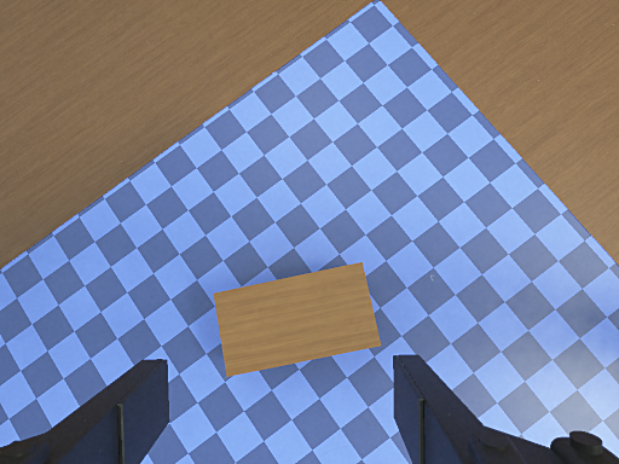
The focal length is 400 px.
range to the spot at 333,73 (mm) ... 376
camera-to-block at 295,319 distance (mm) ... 288
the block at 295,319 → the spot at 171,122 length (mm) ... 975
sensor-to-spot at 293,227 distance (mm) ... 355
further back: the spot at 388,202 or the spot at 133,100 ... spot at 133,100
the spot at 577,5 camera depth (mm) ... 1083
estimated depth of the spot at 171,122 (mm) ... 1110
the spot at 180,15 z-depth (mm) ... 1161
